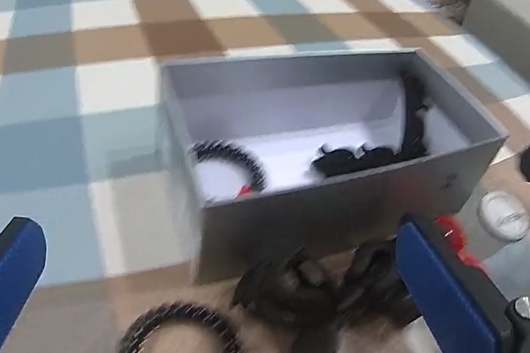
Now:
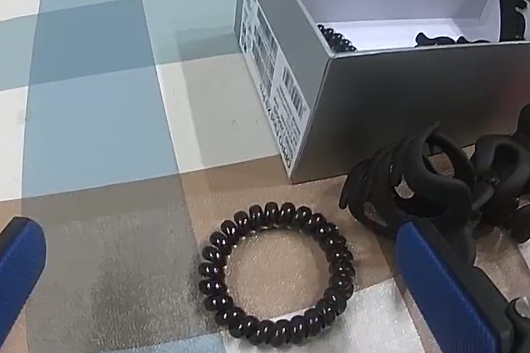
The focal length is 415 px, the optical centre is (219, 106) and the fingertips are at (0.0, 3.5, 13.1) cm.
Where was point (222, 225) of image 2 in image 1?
[138, 319]
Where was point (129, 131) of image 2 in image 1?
[67, 241]
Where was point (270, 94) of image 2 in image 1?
[179, 214]
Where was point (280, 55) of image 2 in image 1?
[181, 188]
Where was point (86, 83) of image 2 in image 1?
[32, 197]
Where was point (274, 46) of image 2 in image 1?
[178, 179]
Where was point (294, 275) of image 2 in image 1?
out of view
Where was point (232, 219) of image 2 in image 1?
[147, 314]
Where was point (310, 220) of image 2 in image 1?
[207, 316]
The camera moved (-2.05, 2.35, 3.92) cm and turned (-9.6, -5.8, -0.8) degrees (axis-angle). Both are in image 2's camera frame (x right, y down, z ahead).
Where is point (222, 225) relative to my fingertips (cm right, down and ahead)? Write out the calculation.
Match in image 1: (138, 319)
Lens distortion: too large to triangulate
Depth ~ 13.6 cm
Right of the camera = (x - centre x) * depth / focal length = (222 - 219) * 13.6 / 415 = 0.1 cm
Down from the camera = (y - centre y) * depth / focal length = (225 - 106) * 13.6 / 415 = 3.9 cm
Offset = (right, down, depth) - fingertips = (0.1, 3.9, 13.6) - (0.0, 3.5, 13.1) = (0.1, 0.4, 0.5) cm
If I closed now, would that point be between the fingertips? yes
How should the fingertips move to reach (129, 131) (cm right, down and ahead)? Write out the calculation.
Match in image 1: (67, 241)
Lens distortion: too large to triangulate
Depth ~ 16.9 cm
Right of the camera = (x - centre x) * depth / focal length = (129 - 219) * 16.9 / 415 = -3.7 cm
Down from the camera = (y - centre y) * depth / focal length = (131 - 106) * 16.9 / 415 = 1.0 cm
Offset = (right, down, depth) - fingertips = (-3.7, 1.0, 16.9) - (0.0, 3.5, 13.1) = (-3.7, -2.5, 3.8) cm
If I closed now, would that point be between the fingertips? no
